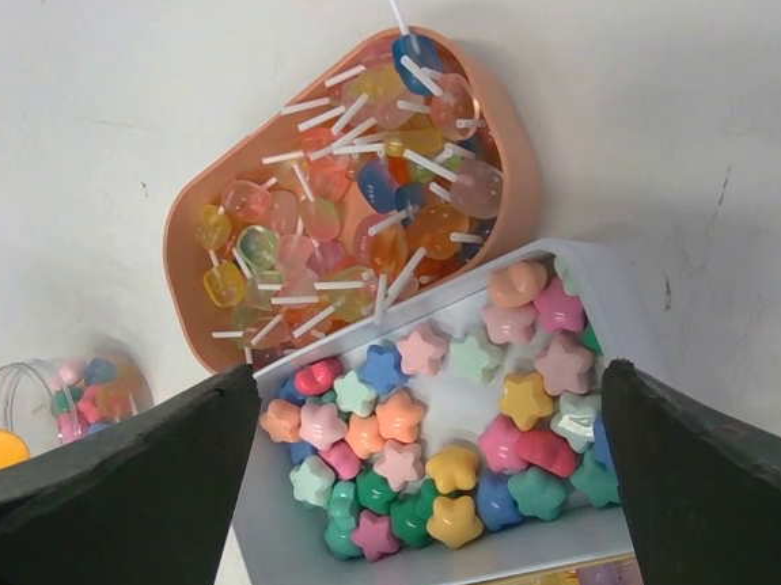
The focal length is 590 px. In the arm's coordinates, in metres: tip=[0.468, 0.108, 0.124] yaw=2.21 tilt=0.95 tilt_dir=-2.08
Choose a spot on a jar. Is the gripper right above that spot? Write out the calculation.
Jar: at (57, 399)
Spot straight below the gripper: (548, 342)
Error right in the image ≈ -0.292 m
Error up in the image ≈ -0.047 m
Image right, in the arm's axes = (cos(yaw), sin(yaw)) = (cos(2.21), sin(2.21)) = (-0.597, 0.803)
Image up, in the arm's axes = (-sin(yaw), cos(yaw)) = (-0.803, -0.597)
Move = error right × image right + error up × image up = -0.292 × (-0.597, 0.803) + (-0.047) × (-0.803, -0.597) = (0.212, -0.206) m
Goal = tip + move = (0.468, 0.108) + (0.212, -0.206) = (0.680, -0.098) m
Distance to move = √(0.212² + (-0.206)²) = 0.296 m
Lined up (within 0.02 m)? 0.296 ≥ 0.02, so no
